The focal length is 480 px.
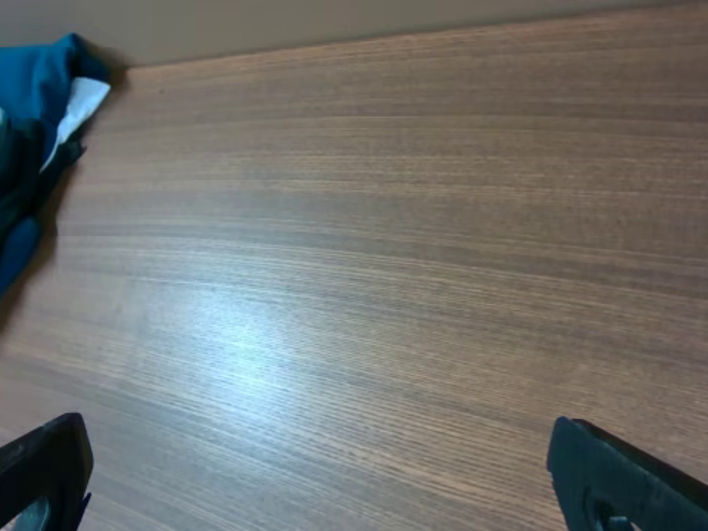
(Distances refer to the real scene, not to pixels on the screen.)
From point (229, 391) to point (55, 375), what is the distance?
7.74 inches

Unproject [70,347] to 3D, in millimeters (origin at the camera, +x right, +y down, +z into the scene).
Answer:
(-272, 78, 443)

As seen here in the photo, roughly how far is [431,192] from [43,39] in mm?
546

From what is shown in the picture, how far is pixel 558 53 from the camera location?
390 millimetres

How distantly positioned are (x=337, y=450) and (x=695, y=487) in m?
0.28

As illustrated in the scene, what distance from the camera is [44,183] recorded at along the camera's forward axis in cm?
54.8

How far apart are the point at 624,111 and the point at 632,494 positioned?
349mm

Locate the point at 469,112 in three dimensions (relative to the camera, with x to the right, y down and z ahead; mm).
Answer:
(95, -125, 397)

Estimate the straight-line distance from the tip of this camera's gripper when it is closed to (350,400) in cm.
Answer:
24.6

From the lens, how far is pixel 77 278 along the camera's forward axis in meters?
0.48

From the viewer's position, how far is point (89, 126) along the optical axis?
0.58 metres

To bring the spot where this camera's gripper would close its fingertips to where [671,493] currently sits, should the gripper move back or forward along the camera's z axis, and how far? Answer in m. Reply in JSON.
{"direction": "back", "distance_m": 0.028}

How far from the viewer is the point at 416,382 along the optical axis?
0.32 metres

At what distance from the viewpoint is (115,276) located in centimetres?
46.0

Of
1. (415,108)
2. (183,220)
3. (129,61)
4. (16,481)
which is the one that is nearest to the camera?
(16,481)

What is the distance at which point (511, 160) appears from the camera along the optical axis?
0.37 m

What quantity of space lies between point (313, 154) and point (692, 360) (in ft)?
1.05

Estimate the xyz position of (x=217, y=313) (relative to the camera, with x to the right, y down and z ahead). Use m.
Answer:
(-0.116, 0.041, 0.401)

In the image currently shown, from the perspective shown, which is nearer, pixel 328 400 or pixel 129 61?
pixel 328 400

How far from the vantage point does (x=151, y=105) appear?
0.56 meters

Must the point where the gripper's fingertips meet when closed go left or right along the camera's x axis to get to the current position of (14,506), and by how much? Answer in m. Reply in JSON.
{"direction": "left", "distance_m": 0.046}

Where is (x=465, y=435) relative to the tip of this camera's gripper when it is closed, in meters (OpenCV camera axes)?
(0.074, 0.071, 0.205)

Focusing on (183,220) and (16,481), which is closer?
(16,481)

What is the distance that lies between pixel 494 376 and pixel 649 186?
164 mm

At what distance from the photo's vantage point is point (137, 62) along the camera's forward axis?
586 millimetres

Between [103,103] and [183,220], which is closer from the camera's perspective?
[183,220]

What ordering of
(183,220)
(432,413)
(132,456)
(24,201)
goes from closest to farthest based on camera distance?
(432,413) < (132,456) < (183,220) < (24,201)
